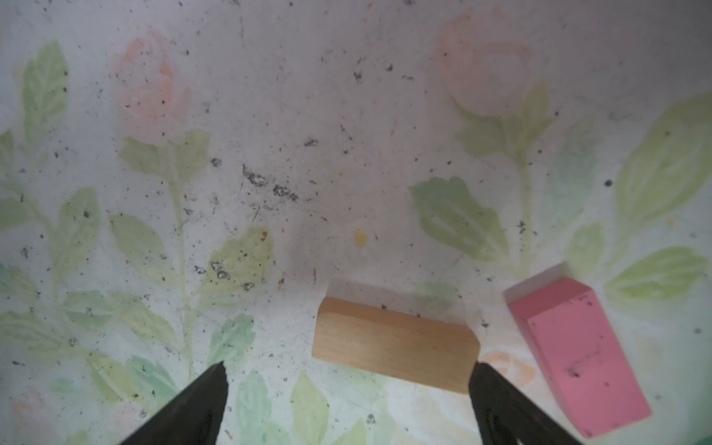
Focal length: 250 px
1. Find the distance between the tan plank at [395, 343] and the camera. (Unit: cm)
11.5
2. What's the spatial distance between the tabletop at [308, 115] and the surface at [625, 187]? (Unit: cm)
14.3
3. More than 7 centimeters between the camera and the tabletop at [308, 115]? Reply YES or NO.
YES
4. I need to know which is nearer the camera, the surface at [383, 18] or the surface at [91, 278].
surface at [383, 18]
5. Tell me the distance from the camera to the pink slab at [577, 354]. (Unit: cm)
10.6
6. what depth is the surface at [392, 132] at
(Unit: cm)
11.5
